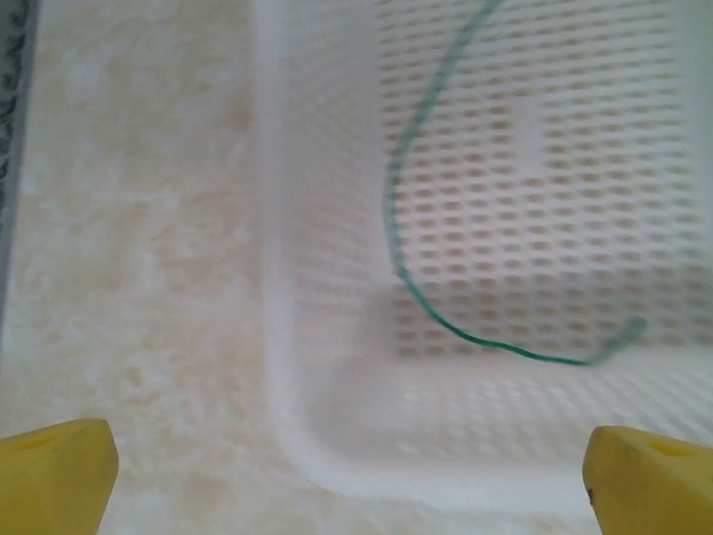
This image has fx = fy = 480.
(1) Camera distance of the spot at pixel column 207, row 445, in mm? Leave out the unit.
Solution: 295
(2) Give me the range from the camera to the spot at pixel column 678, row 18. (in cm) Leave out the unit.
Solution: 28.0
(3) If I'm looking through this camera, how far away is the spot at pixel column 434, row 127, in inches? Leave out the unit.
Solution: 11.5
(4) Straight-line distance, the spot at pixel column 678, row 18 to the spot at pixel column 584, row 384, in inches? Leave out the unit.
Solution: 8.6
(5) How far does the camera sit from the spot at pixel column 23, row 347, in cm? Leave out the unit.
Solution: 32.5
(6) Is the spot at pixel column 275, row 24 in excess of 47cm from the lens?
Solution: No.
